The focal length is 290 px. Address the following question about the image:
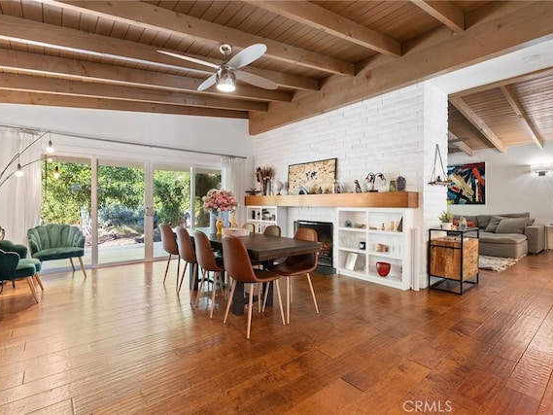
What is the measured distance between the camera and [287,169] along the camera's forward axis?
6.04 metres

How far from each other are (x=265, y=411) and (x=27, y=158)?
16.7ft

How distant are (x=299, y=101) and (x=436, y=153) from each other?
99.5 inches

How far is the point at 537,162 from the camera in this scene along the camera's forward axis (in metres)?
7.30

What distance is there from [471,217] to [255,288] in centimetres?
686

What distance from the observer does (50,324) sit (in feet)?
9.28

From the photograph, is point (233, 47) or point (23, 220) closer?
point (233, 47)

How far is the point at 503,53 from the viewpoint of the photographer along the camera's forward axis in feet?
9.63

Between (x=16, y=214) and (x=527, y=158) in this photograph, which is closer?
(x=16, y=214)

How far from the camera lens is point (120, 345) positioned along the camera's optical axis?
2419 millimetres

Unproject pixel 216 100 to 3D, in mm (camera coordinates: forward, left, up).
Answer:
(5557, 1126, 2006)

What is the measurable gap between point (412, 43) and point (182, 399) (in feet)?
13.9

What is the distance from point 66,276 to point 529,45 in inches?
256

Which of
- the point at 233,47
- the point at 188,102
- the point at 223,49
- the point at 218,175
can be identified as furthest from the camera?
the point at 218,175

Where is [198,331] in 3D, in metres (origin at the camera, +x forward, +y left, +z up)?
(2.64, 0.69, -1.11)

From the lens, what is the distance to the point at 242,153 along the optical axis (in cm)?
673

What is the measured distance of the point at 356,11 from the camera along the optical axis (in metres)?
2.92

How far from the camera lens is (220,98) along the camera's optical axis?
558 cm

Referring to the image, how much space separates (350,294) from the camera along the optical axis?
3.64 metres

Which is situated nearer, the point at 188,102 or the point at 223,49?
the point at 223,49

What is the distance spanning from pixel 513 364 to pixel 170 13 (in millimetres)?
4093

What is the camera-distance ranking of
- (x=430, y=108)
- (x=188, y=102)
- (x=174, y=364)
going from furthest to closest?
(x=188, y=102)
(x=430, y=108)
(x=174, y=364)

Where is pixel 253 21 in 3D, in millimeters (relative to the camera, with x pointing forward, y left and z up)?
(3101, 243, 1949)
